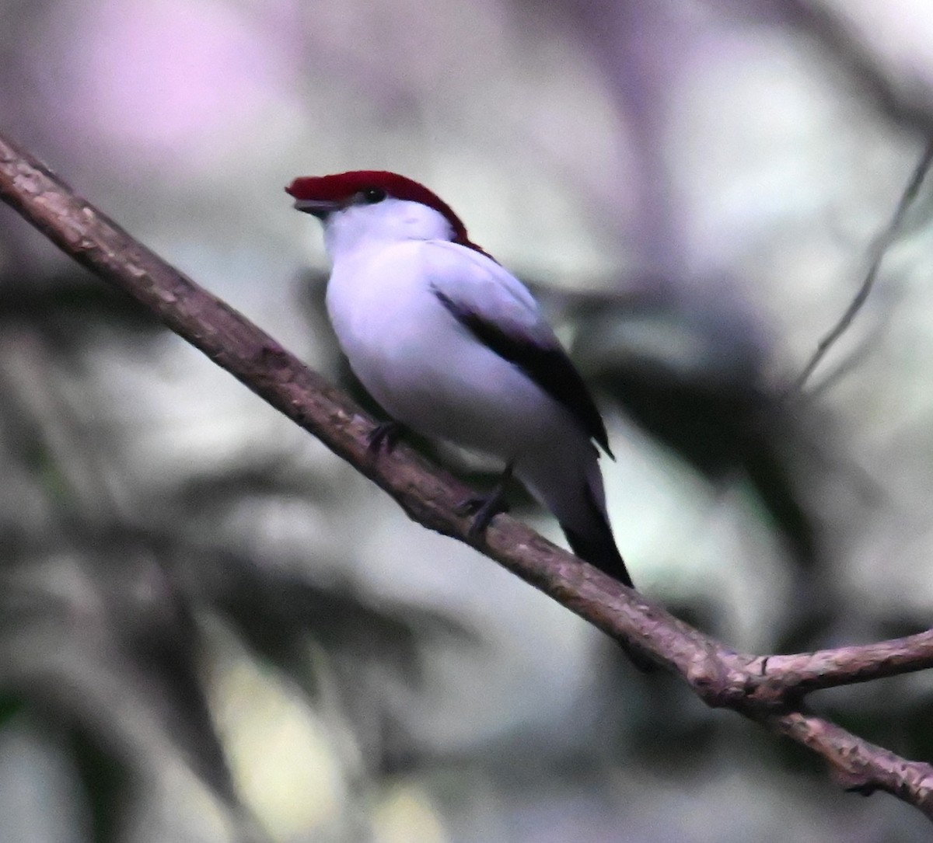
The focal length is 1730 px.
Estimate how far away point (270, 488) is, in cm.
45.1
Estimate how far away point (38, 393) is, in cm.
50.5
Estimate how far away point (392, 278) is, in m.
0.397
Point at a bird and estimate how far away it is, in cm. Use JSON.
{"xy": [459, 349], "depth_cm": 39.5}
